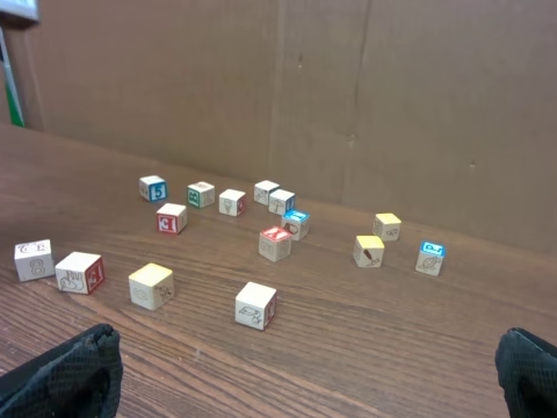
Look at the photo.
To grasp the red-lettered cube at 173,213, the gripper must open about 4 centimeters.
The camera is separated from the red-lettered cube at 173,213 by 49 centimeters.
